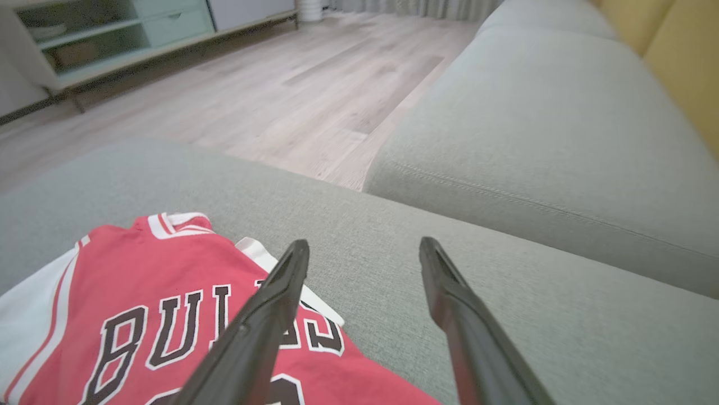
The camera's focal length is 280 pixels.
Which one is less deep in the scene, the surface at (304, 357) or the surface at (516, 120)? The surface at (304, 357)
What is the depth value of the surface at (540, 246), in inches? Roughly 11.6 inches
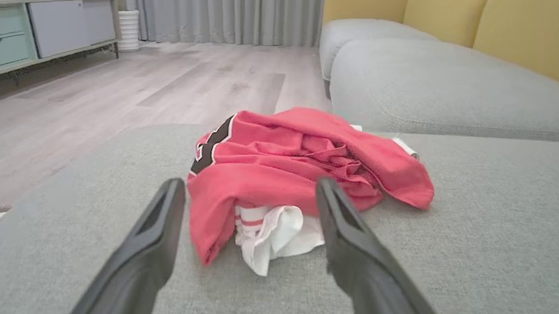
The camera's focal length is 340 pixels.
Which one is less deep in the scene, the surface at (208, 26) or the surface at (272, 179)? The surface at (272, 179)
What is the depth value of the surface at (38, 228), in inches? Roughly 10.4 inches
